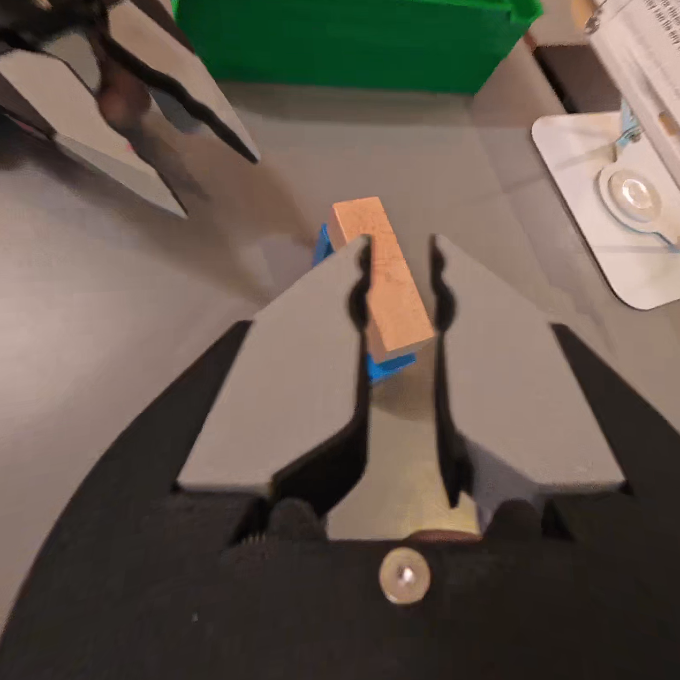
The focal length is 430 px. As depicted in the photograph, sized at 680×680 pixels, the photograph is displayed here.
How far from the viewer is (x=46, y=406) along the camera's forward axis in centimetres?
27.9

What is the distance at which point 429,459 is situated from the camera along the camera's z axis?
0.300 m

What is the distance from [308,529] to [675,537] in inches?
1.92

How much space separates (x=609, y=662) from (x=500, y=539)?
16 mm

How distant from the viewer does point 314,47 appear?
0.325 metres

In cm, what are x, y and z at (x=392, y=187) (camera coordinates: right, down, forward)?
(4.8, -13.4, 35.8)

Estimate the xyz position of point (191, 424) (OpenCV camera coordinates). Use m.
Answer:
(-0.023, 0.013, 0.079)

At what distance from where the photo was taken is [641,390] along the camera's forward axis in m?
0.340

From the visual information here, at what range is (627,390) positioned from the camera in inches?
2.90

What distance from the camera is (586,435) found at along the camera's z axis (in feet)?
0.222

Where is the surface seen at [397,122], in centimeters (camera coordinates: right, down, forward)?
(5.7, -20.7, 37.9)

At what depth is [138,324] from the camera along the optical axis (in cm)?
29.8

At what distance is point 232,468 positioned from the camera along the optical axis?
0.235 feet

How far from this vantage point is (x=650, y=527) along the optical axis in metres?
0.057
